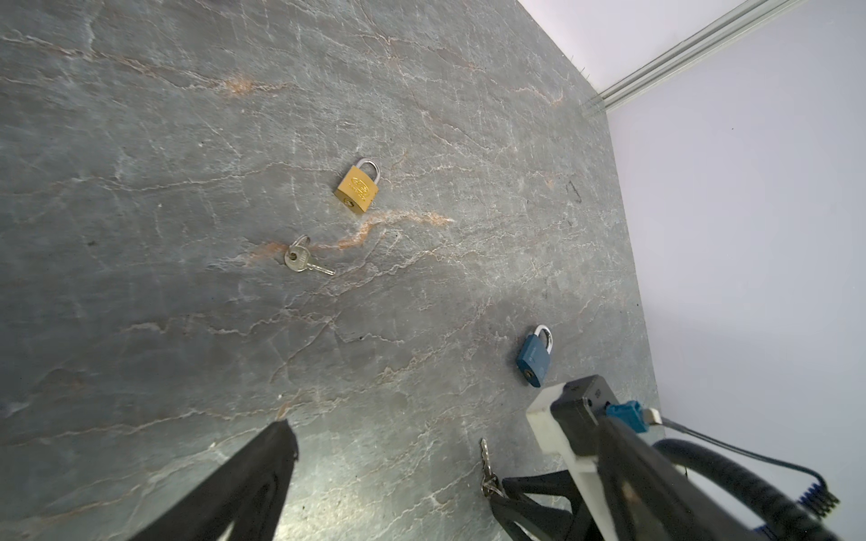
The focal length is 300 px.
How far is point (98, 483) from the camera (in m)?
0.125
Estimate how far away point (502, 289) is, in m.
0.323
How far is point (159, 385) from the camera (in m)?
0.142
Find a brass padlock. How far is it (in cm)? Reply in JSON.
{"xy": [356, 192], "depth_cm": 22.0}
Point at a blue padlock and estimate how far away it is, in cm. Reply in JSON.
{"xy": [533, 359], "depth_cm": 30.9}
